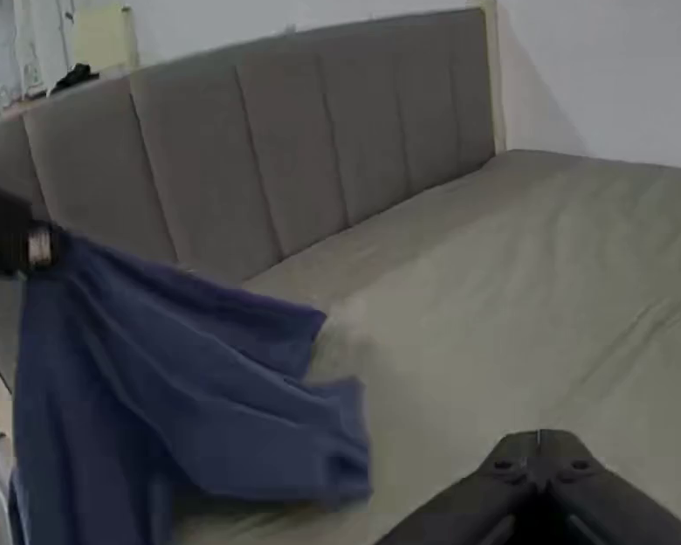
[request] How far back from the lens is the spot at (583,382)? Give it in cm.
[reply] 43.4 centimeters
[request] How far back from the lens is the spot at (378,506)? Give it in cm.
[reply] 39.1 centimeters
[request] How far back from the lens is the spot at (456,514)? Give it in cm.
[reply] 7.9 centimeters
